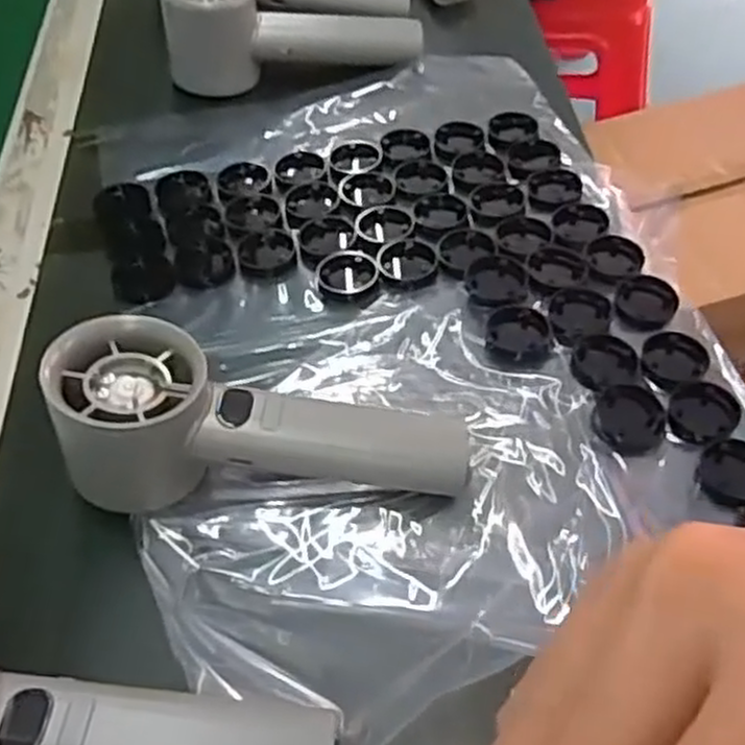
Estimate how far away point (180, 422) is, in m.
0.296
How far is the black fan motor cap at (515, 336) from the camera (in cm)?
37.4
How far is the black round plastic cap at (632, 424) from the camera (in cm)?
34.9
